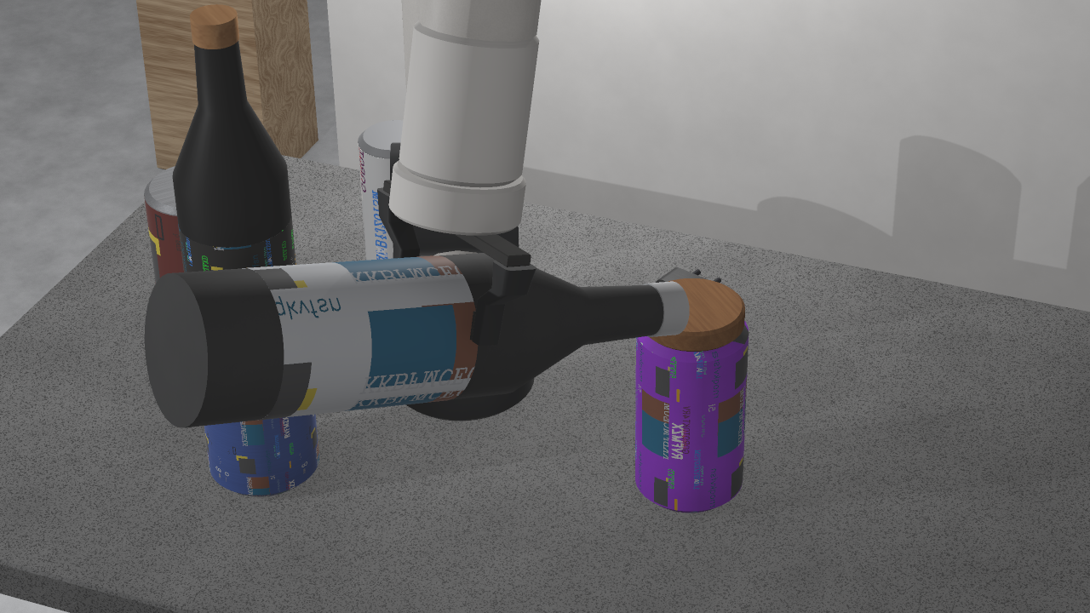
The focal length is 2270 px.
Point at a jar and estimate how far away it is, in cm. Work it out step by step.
Location: (693, 403)
Endpoints: (689, 512), (693, 279)
Size in the image = sqrt((693 - 689)**2 + (512 - 279)**2) = 233 px
Physical size ~ 15.4 cm
Distance from the camera = focal length * physical size / size in the image = 2270 * 15.4 / 233 = 150.0 cm
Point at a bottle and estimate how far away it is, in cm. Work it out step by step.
Location: (370, 335)
Endpoints: (409, 257), (424, 402)
Size in the image = sqrt((424 - 409)**2 + (402 - 257)**2) = 146 px
Physical size ~ 7.5 cm
Distance from the camera = focal length * physical size / size in the image = 2270 * 7.5 / 146 = 116.6 cm
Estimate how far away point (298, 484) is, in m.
1.516
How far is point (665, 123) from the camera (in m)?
2.041
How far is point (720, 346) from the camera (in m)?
1.423
